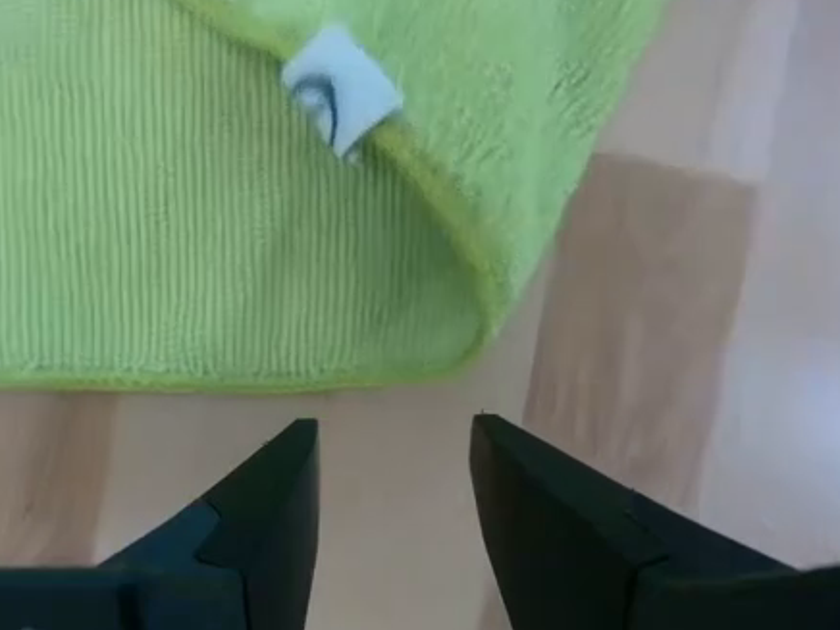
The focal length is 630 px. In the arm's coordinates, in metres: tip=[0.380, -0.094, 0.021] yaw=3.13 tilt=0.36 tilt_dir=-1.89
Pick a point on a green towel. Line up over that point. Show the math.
Green towel: at (41, 203)
Going straight down, the gripper lands at: (369, 423)
Error right in the image ≈ -0.067 m
Error up in the image ≈ 0.046 m
Image right, in the arm's axes = (cos(yaw), sin(yaw)) = (cos(3.13), sin(3.13)) = (-1.000, 0.012)
Image up, in the arm's axes = (-sin(yaw), cos(yaw)) = (-0.012, -1.000)
Move = error right × image right + error up × image up = -0.067 × (-1.000, 0.012) + 0.046 × (-0.012, -1.000) = (0.066, -0.047) m
Target = tip + move = (0.380, -0.094) + (0.066, -0.047) = (0.446, -0.141) m
Distance to move = √(0.066² + (-0.047)²) = 0.081 m
Lined up before moving (within 0.02 m)? 0.081 ≥ 0.02, so no
